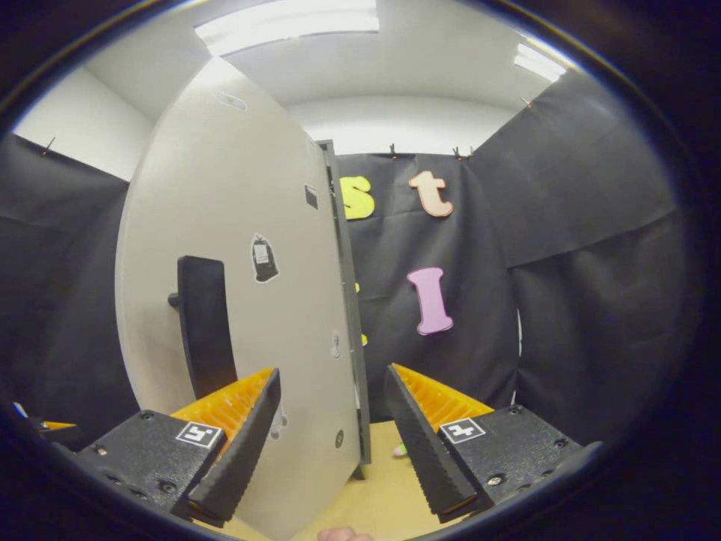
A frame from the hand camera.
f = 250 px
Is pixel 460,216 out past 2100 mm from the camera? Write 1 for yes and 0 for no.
0
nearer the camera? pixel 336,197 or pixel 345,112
Pixel 336,197.
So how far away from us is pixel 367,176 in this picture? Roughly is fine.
1066 mm.
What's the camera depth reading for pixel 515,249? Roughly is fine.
874 mm.
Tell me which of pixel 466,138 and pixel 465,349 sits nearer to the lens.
Pixel 465,349.
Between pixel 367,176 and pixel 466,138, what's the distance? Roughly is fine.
726 mm.
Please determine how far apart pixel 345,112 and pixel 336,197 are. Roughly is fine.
1241 mm.
